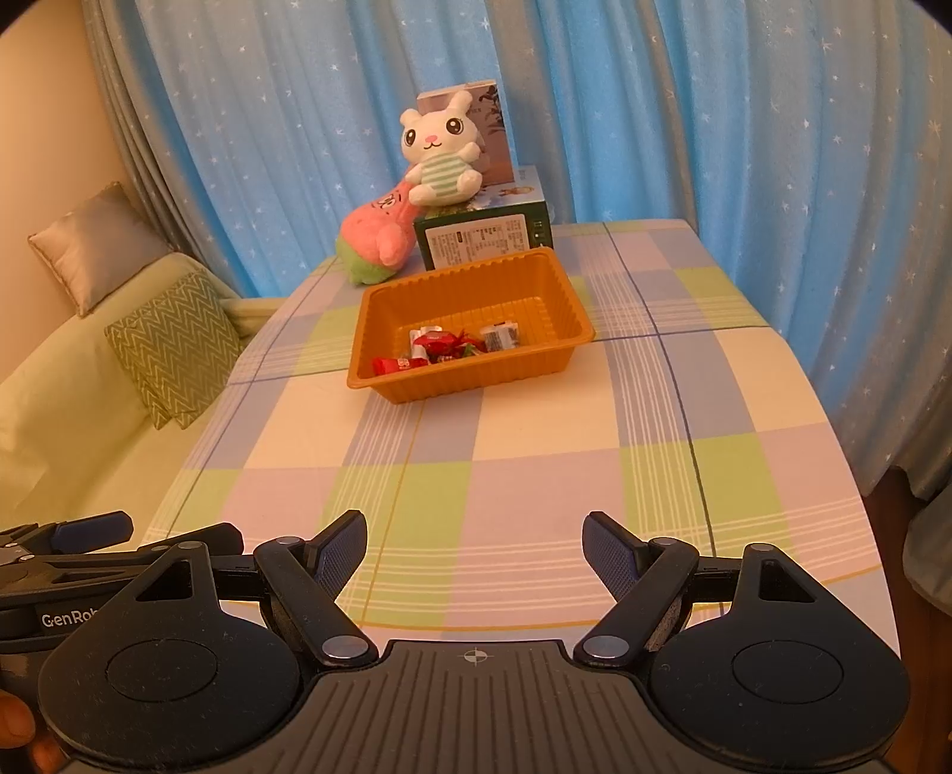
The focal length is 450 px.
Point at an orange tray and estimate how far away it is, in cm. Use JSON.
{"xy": [527, 289], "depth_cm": 61.6}
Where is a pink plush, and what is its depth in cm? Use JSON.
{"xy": [375, 243], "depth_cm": 70.9}
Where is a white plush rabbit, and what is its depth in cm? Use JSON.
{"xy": [441, 149], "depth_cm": 58.6}
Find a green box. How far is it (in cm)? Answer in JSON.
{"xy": [507, 218], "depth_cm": 61.6}
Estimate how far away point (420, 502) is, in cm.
42.2
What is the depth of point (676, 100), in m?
0.593
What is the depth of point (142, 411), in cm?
118.1
